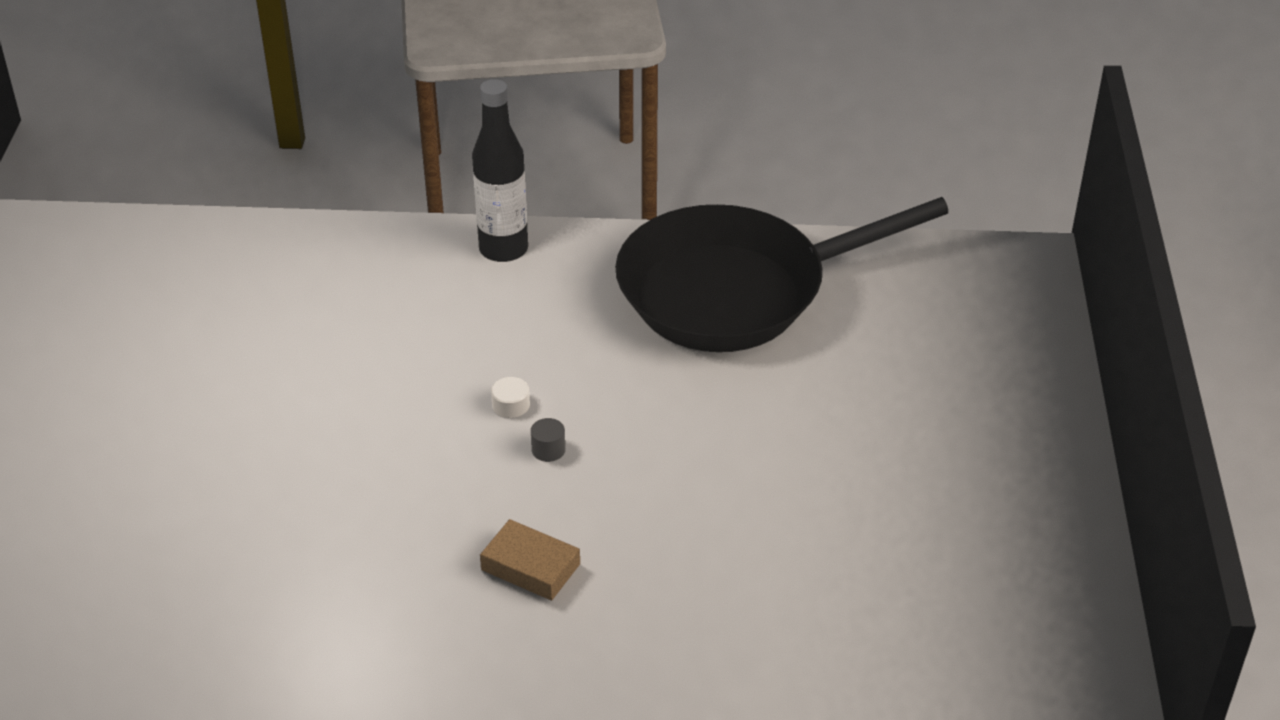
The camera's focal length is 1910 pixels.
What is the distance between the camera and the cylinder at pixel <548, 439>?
2.02 metres
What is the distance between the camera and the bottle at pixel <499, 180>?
2.20 metres
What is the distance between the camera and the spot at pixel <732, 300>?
2.23 metres
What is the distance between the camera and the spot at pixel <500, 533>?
1.93 metres
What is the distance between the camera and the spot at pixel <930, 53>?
4.01 metres
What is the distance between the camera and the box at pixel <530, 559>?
1.90 metres
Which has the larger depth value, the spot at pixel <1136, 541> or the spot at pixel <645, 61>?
The spot at pixel <645, 61>
